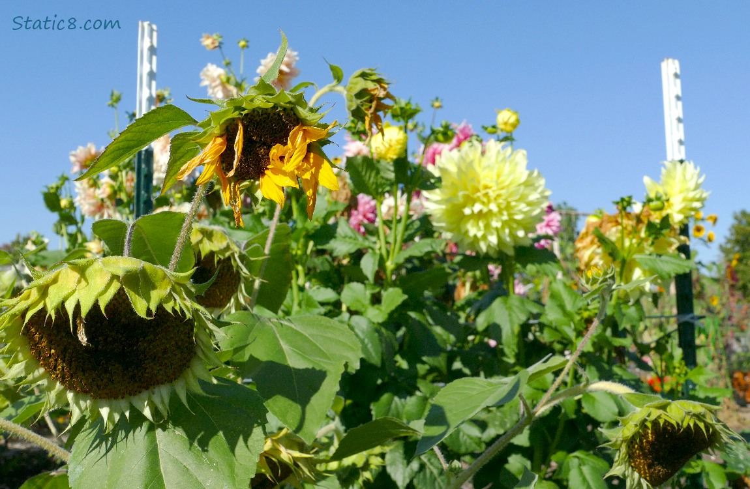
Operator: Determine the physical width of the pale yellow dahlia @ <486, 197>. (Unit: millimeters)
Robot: About 203 millimeters across.
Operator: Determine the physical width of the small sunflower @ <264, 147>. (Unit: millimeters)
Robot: About 155 millimeters across.
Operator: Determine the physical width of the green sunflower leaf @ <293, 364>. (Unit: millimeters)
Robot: About 159 millimeters across.
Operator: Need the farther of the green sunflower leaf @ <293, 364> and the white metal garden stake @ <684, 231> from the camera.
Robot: Farther: the white metal garden stake
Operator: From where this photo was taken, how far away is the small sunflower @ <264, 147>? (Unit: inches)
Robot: Looks like 41.5 inches.
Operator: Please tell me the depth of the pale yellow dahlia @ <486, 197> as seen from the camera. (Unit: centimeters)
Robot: About 184.9 centimeters from the camera.
